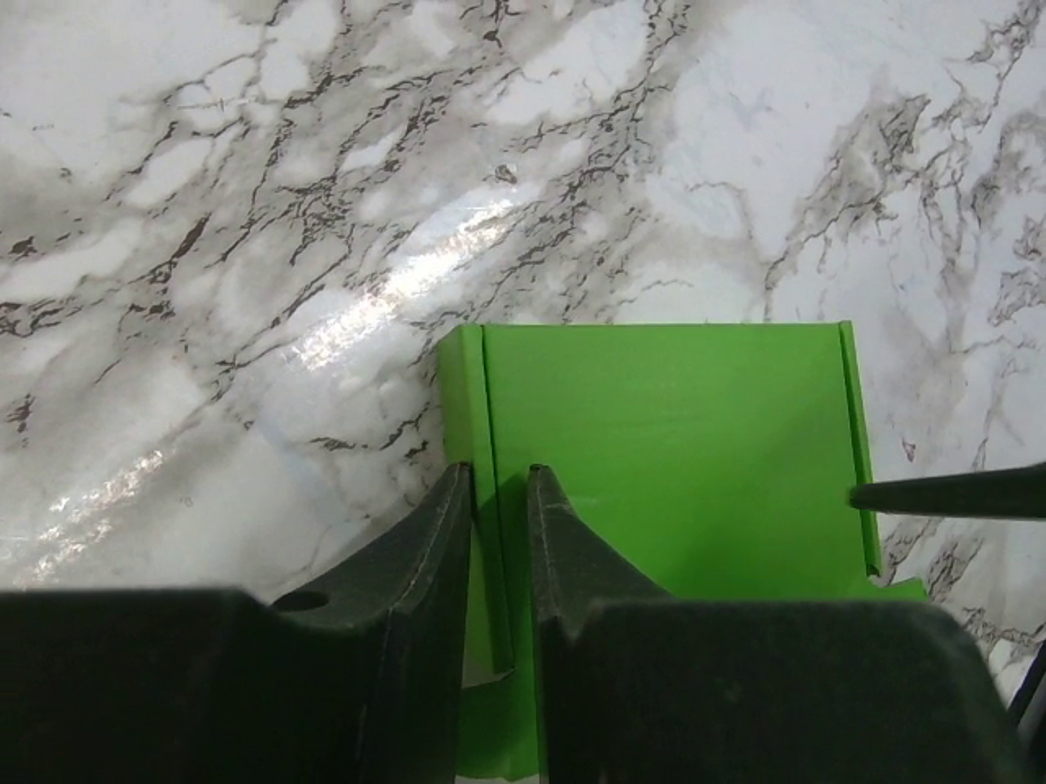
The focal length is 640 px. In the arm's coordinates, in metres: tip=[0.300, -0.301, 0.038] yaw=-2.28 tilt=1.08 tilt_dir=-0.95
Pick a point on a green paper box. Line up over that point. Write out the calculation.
Green paper box: at (706, 445)
Where the gripper would land: (500, 480)
Offset right in the picture ≈ 0.060 m
Offset up in the picture ≈ 0.010 m
Picture right, in the arm's axes = (cos(yaw), sin(yaw)) = (cos(-2.28), sin(-2.28)) = (-0.651, -0.759)
Picture up, in the arm's axes = (-sin(yaw), cos(yaw)) = (0.759, -0.651)
Move = offset right × picture right + offset up × picture up = 0.060 × (-0.651, -0.759) + 0.010 × (0.759, -0.651) = (-0.031, -0.052) m
Target = tip + move = (0.300, -0.301) + (-0.031, -0.052) = (0.269, -0.353) m
Length of the move = √((-0.031)² + (-0.052)²) = 0.061 m
Lined up already (within 0.02 m)? 0.061 ≥ 0.02, so no
